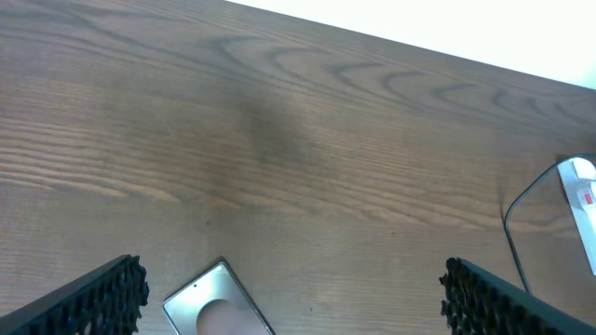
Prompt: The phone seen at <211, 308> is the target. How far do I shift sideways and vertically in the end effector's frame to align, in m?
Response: 0.096 left, then 0.210 down

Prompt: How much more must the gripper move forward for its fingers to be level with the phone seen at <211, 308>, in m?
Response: 0.156

